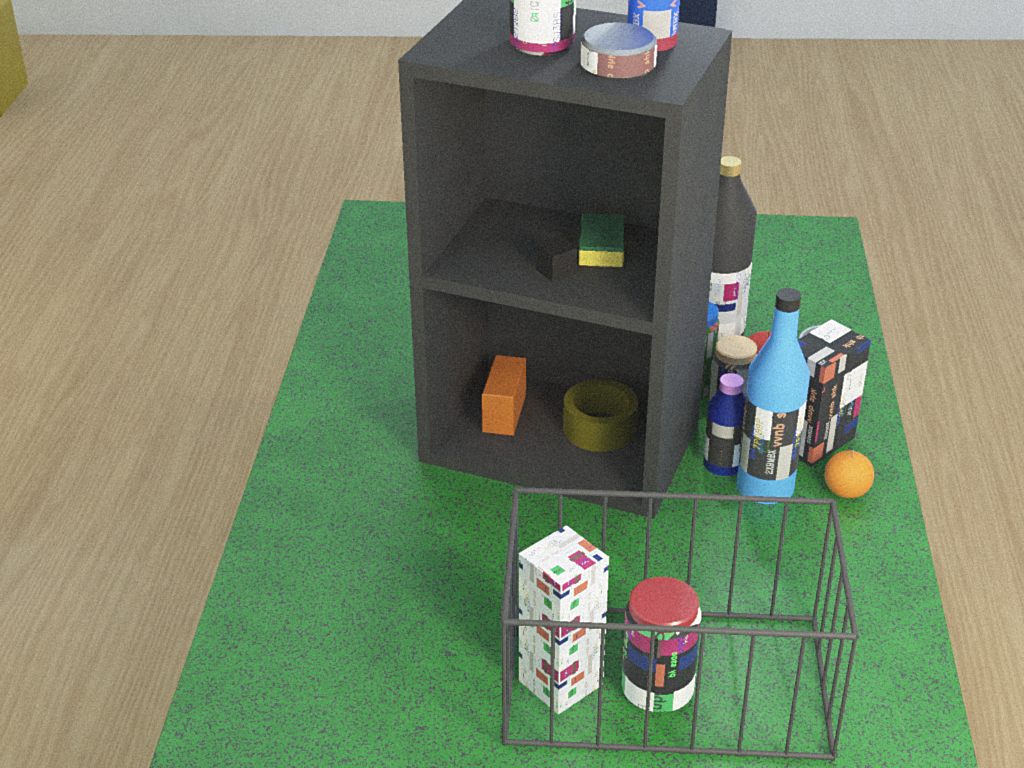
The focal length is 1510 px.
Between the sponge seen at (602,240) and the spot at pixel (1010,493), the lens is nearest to the sponge seen at (602,240).
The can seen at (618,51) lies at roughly 1.64 meters from the camera.
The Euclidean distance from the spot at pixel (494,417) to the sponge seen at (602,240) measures 0.31 meters.
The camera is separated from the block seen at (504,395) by 2.03 meters.
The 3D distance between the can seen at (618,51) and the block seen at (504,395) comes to 0.56 meters.
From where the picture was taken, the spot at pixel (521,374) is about 2.08 meters away.
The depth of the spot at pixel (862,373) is 2.02 meters.
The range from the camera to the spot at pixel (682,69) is 1.69 meters.
